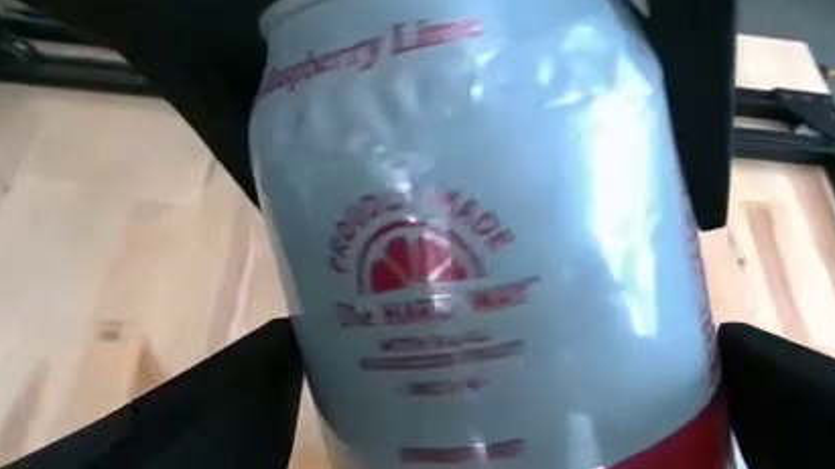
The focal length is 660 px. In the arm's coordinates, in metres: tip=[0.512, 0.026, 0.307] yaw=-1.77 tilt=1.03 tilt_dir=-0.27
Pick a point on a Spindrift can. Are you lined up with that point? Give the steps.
Spindrift can: at (476, 206)
Where the gripper would land, going straight down: (527, 344)
Offset right in the image: about -0.014 m
Offset up in the image: about -0.003 m
Image right, in the arm's axes = (cos(yaw), sin(yaw)) = (cos(-1.77), sin(-1.77)) = (-0.198, -0.980)
Image up, in the arm's axes = (-sin(yaw), cos(yaw)) = (0.980, -0.198)
Move = offset right * image right + offset up * image up = -0.014 * (-0.198, -0.980) + (-0.003) * (0.980, -0.198) = (0.000, 0.014) m
Goal = tip + move = (0.512, 0.026) + (0.000, 0.014) = (0.512, 0.040) m
Length of the move = sqrt(0.000^2 + 0.014^2) = 0.014 m
Lined up (within 0.02 m)? 0.014 < 0.02, so yes
